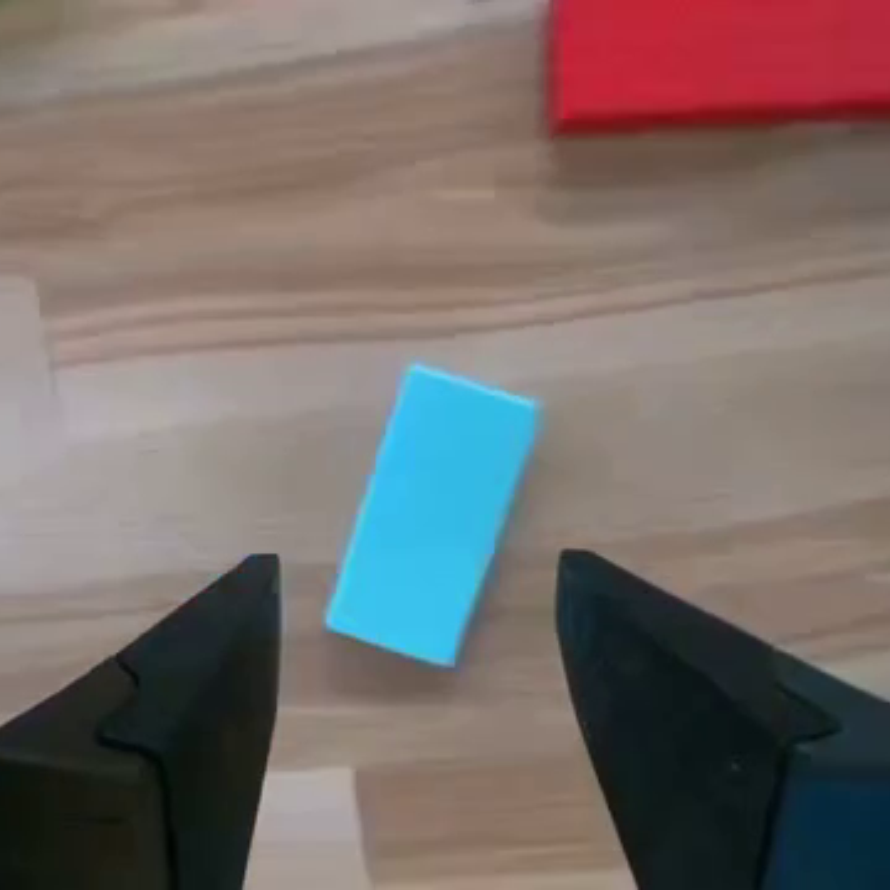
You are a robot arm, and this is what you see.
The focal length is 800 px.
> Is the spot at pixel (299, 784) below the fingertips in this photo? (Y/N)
Y.
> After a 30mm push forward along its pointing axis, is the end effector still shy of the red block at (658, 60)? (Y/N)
Y
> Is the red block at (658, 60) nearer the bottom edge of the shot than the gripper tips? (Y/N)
N.
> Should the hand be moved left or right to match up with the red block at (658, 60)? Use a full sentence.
With respect to the fingers, the red block at (658, 60) is located on the right.
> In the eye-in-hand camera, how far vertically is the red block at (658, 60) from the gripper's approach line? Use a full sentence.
On the wrist cam picture, the red block at (658, 60) is away from where the fingers aim, vertically, by 71mm up.
